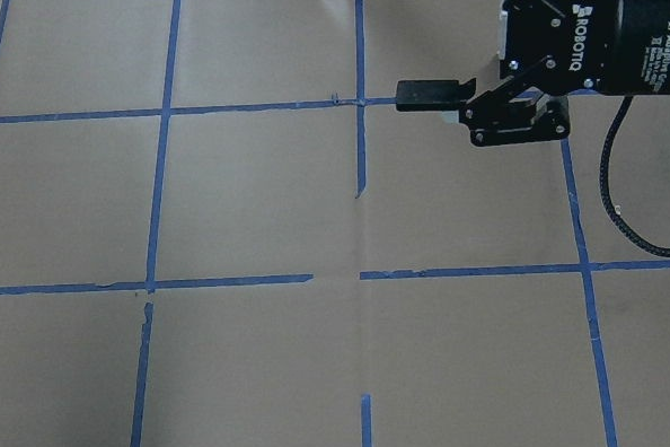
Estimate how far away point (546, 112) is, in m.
0.473
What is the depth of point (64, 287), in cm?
90.0
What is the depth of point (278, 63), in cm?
101.3
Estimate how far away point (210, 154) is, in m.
0.962
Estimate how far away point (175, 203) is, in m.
0.940
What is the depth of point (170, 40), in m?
1.038
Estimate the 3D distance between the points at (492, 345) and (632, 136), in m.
0.323
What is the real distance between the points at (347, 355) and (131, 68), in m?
0.493
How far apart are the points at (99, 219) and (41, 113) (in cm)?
18.0
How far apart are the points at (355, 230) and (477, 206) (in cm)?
14.4
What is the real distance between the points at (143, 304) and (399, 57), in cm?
44.7
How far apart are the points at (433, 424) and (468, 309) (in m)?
0.135
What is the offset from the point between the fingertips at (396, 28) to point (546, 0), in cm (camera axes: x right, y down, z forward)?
7.4, 0.0, -4.4
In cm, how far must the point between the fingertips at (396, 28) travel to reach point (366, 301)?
45.0
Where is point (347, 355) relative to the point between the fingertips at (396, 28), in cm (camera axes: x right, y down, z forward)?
-2.7, 21.9, 39.8
